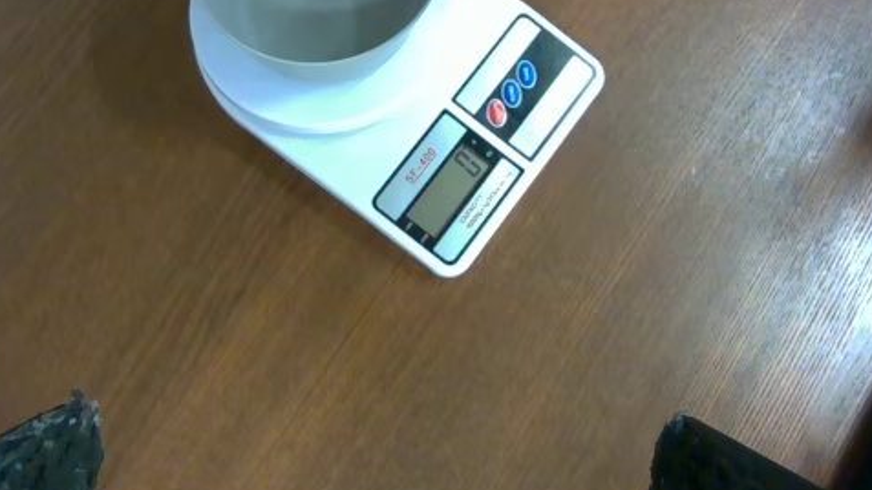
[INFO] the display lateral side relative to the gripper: Right
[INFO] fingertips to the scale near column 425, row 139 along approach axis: 24.2cm
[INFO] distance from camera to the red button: 32.9cm
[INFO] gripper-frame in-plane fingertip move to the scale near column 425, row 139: Right: 2.1cm, down: 2.4cm
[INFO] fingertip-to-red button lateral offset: Right: 6.2cm
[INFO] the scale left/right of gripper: Right
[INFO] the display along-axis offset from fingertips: 23.0cm
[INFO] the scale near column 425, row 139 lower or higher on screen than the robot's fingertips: Higher
